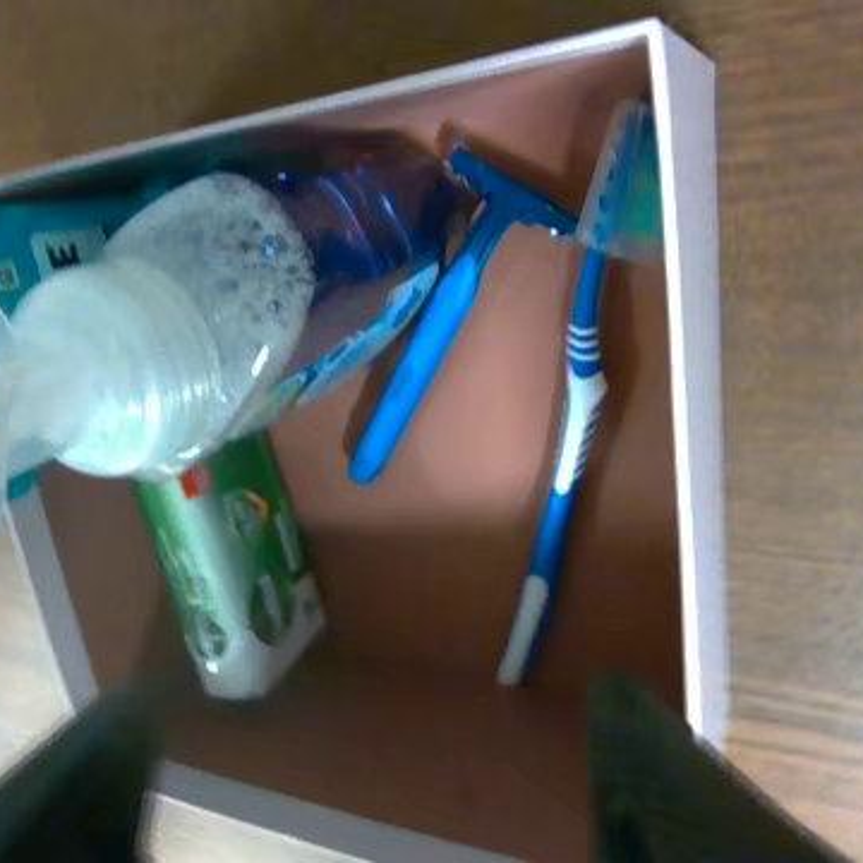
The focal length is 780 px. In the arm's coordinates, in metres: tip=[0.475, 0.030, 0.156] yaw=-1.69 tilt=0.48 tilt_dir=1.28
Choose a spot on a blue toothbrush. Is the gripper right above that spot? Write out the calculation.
Blue toothbrush: at (622, 216)
Going straight down, the gripper lands at: (600, 385)
Error right in the picture: about 0.001 m
Error up in the picture: about 0.048 m
Picture right, in the arm's axes = (cos(yaw), sin(yaw)) = (cos(-1.69), sin(-1.69)) = (-0.119, -0.993)
Picture up, in the arm's axes = (-sin(yaw), cos(yaw)) = (0.993, -0.119)
Move = error right * picture right + error up * picture up = 0.001 * (-0.119, -0.993) + 0.048 * (0.993, -0.119) = (0.048, -0.007) m
New position = tip + move = (0.475, 0.030) + (0.048, -0.007) = (0.523, 0.023) m
Distance to move = sqrt(0.048^2 + (-0.007)^2) = 0.049 m
Lined up (within 0.02 m)? 0.049 >= 0.02, so no
